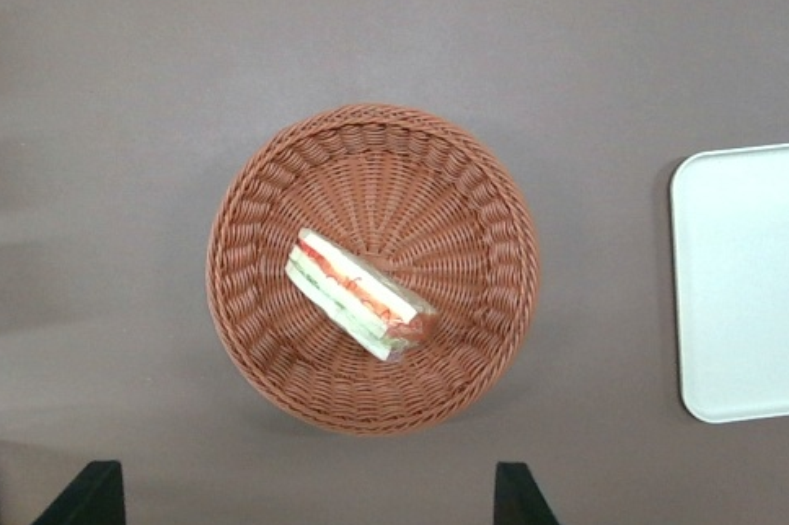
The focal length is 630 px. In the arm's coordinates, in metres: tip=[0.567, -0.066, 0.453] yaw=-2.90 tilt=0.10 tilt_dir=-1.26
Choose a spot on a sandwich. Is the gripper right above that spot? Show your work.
Sandwich: pixel (357, 297)
Spot straight below the gripper: (347, 304)
Offset right in the image ≈ 0.008 m
Offset up in the image ≈ 0.005 m
Image right, in the arm's axes = (cos(yaw), sin(yaw)) = (cos(-2.90), sin(-2.90)) = (-0.971, -0.239)
Image up, in the arm's axes = (-sin(yaw), cos(yaw)) = (0.239, -0.971)
Move = offset right × image right + offset up × image up = 0.008 × (-0.971, -0.239) + 0.005 × (0.239, -0.971) = (-0.007, -0.007) m
Target = tip + move = (0.567, -0.066) + (-0.007, -0.007) = (0.560, -0.073) m
Length of the move = √((-0.007)² + (-0.007)²) = 0.010 m
Lined up (within 0.02 m)? 0.010 < 0.02, so yes
